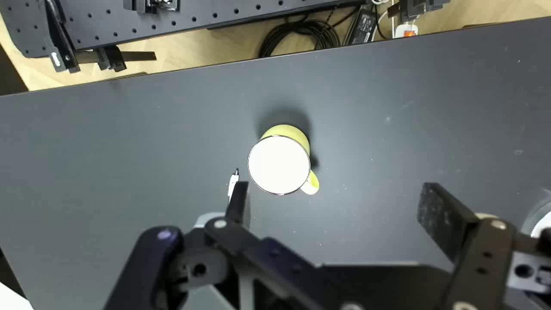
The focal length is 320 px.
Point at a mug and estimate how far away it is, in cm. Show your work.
Location: (278, 162)
Edges: (249, 171), (309, 156)
Size in the image = √((309 − 249)² + (171 − 156)²) = 62 px
Physical size ≈ 9.5 cm
Distance from the camera = focal length × physical size ÷ size in the image = 320 × 9.5 ÷ 62 = 49.0 cm
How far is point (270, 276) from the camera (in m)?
0.08
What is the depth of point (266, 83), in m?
0.52
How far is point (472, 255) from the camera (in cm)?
9.1
